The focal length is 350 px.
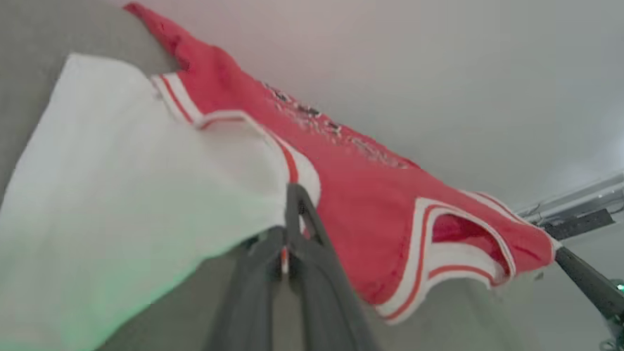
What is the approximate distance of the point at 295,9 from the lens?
1.226 feet

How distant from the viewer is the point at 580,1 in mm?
450

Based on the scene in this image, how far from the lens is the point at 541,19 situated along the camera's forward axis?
0.464m

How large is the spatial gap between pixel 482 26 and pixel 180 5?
1.244ft

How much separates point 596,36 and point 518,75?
0.374ft

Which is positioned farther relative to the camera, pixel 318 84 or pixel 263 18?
pixel 318 84

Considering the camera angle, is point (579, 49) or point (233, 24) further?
point (579, 49)

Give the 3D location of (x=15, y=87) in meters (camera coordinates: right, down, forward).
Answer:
(-0.170, -0.050, 0.179)

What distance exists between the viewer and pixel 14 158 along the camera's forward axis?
6.29 inches

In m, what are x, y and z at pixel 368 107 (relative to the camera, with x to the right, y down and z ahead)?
(0.087, -0.106, 0.544)

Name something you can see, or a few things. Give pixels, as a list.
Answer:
- garment [371, 209]

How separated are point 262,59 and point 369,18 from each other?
0.454 ft

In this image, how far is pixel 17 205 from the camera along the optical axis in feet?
0.496

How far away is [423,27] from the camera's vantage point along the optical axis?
43.7cm

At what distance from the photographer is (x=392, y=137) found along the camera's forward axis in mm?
622

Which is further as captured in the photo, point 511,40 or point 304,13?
point 511,40

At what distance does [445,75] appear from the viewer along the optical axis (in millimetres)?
517
